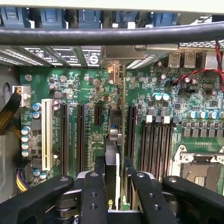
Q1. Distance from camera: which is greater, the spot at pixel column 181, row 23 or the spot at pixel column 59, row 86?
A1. the spot at pixel column 59, row 86

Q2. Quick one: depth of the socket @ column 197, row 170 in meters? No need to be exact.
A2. 0.24 metres

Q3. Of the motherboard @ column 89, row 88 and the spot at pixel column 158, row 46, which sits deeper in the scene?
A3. the motherboard @ column 89, row 88

